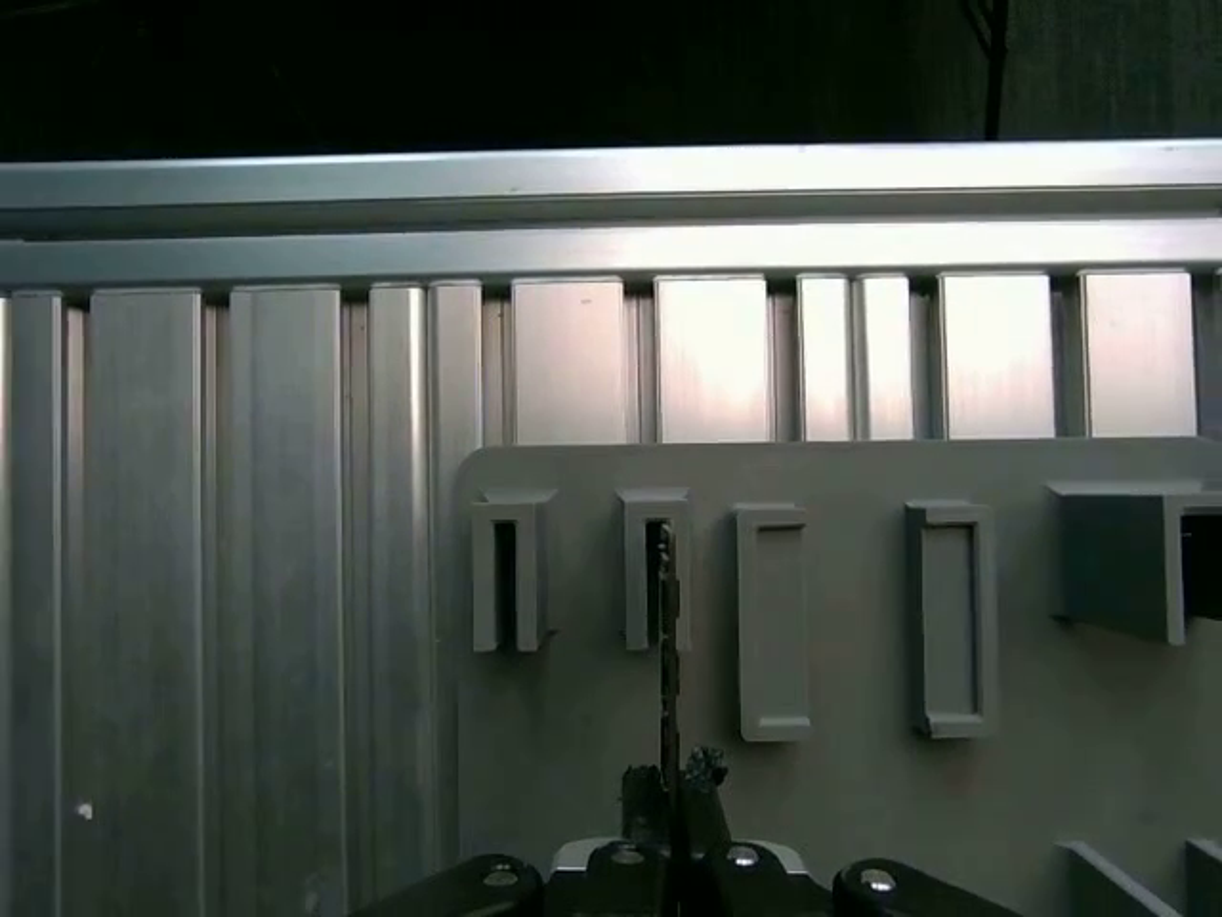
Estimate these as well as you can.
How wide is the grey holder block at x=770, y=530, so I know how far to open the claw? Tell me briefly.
The grey holder block at x=770, y=530 has a width of 1.8 cm.
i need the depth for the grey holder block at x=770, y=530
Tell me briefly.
The z-distance from the camera to the grey holder block at x=770, y=530 is 19.2 cm.
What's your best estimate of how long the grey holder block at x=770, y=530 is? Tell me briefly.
Lengthwise, the grey holder block at x=770, y=530 comes in at around 5.9 cm.
